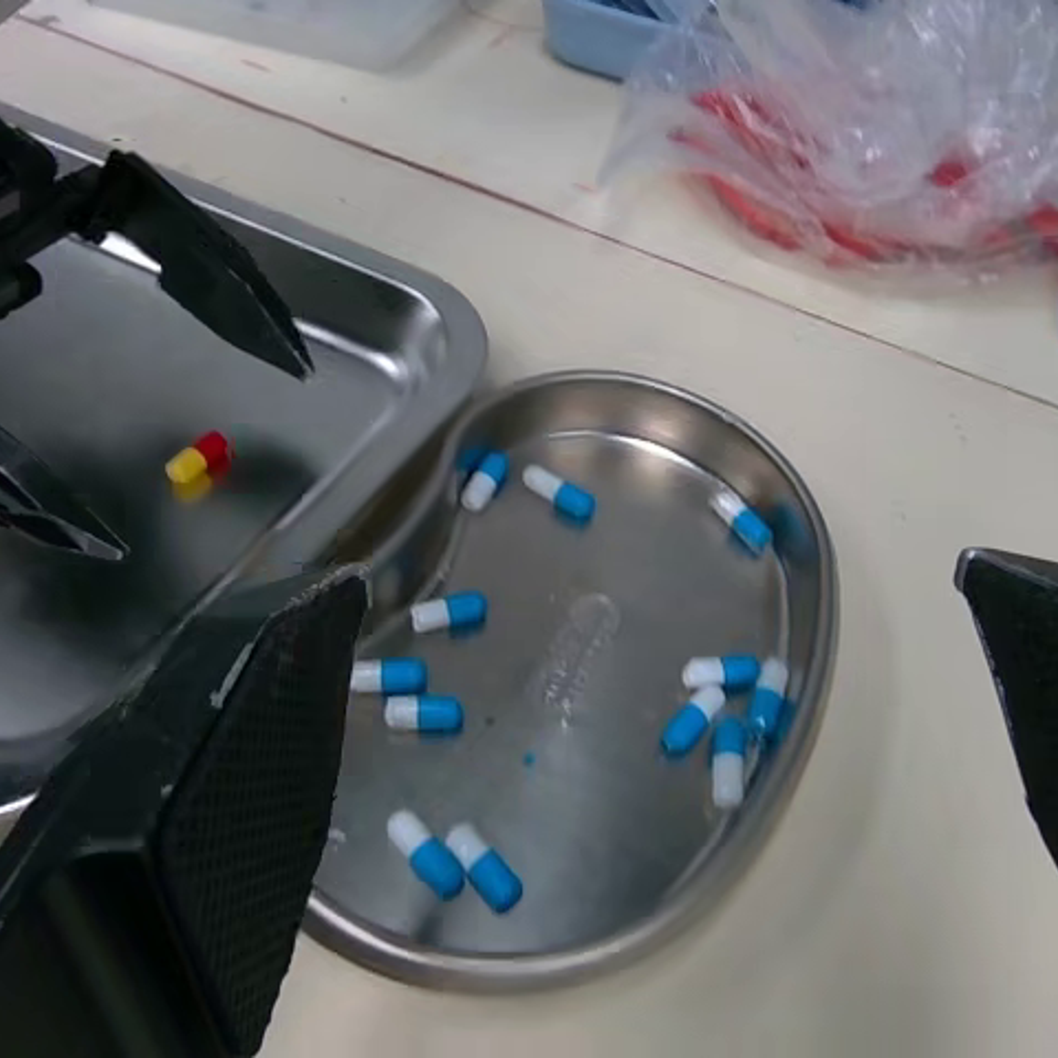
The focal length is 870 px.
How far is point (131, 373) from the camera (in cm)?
27.0
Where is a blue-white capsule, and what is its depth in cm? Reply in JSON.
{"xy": [748, 527], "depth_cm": 24.9}
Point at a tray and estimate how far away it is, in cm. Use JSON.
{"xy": [616, 838], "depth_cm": 18.8}
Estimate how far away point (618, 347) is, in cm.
30.7
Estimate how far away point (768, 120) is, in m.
0.349
